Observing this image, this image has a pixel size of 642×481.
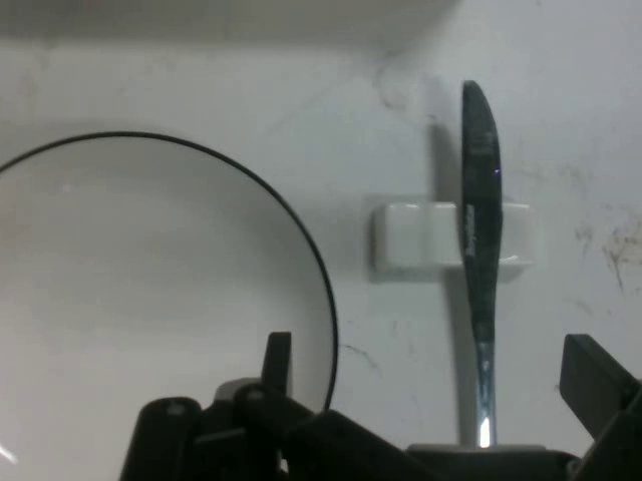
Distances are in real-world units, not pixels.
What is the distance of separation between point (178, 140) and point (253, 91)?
0.164ft

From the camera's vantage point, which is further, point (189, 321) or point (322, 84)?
point (322, 84)

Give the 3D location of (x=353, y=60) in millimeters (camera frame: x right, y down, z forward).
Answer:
(16, -89, 301)

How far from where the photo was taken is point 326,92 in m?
0.297

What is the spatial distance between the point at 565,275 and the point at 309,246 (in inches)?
5.03

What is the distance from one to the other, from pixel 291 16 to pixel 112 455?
0.723 ft

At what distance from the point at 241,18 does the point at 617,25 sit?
0.192 metres

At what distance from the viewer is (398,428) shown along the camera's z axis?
10.97 inches

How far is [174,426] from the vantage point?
112 mm

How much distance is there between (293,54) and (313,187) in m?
0.067

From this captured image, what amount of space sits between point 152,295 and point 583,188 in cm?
21.2

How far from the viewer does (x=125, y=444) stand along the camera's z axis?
0.869 ft

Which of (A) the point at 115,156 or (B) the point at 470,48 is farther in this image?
(B) the point at 470,48

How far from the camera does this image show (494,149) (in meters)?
0.271

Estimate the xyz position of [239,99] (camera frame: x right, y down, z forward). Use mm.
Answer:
(-40, -68, 293)

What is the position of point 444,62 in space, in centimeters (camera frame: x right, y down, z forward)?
(6.1, -8.9, 30.4)

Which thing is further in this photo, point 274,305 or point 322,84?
point 322,84

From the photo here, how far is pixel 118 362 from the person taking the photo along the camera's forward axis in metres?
0.270

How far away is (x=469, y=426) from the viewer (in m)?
0.281

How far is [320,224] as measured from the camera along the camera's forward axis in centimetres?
28.8

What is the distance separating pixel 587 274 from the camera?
0.967 ft
